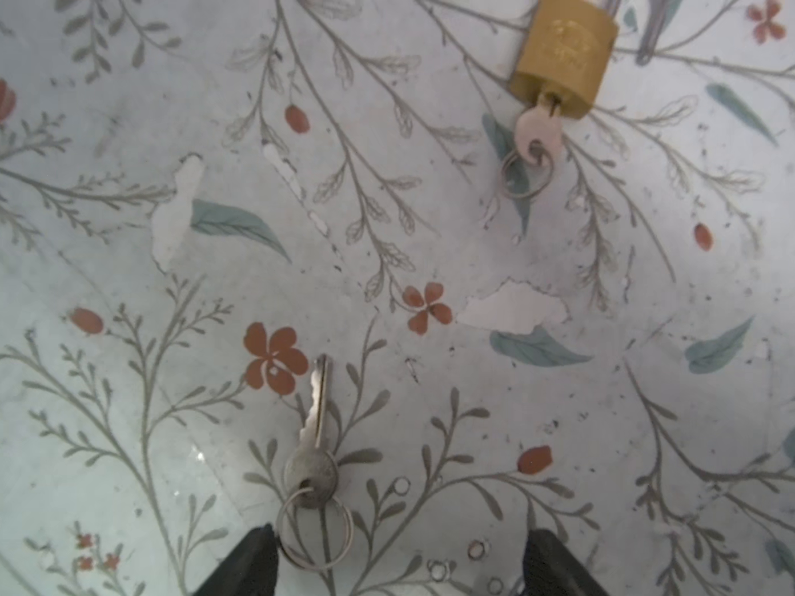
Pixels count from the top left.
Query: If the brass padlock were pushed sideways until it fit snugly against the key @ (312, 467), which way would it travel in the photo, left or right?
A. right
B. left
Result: B
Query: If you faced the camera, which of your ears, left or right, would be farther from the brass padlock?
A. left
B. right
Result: B
